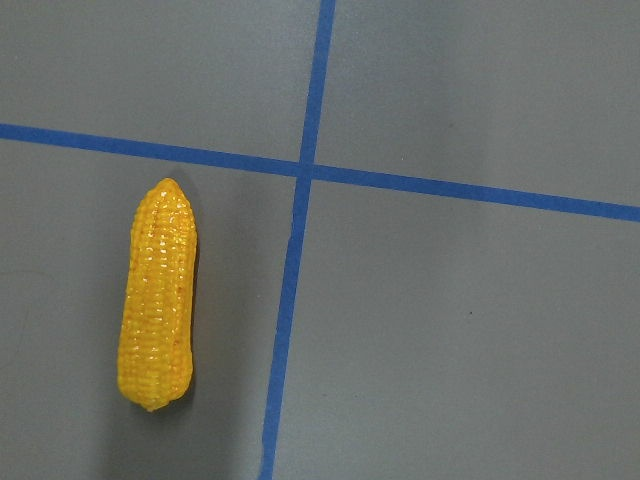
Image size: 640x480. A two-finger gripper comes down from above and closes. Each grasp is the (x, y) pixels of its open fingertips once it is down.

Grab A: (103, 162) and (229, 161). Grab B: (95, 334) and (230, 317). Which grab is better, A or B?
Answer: B

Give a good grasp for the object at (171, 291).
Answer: [[122, 288], [212, 291]]

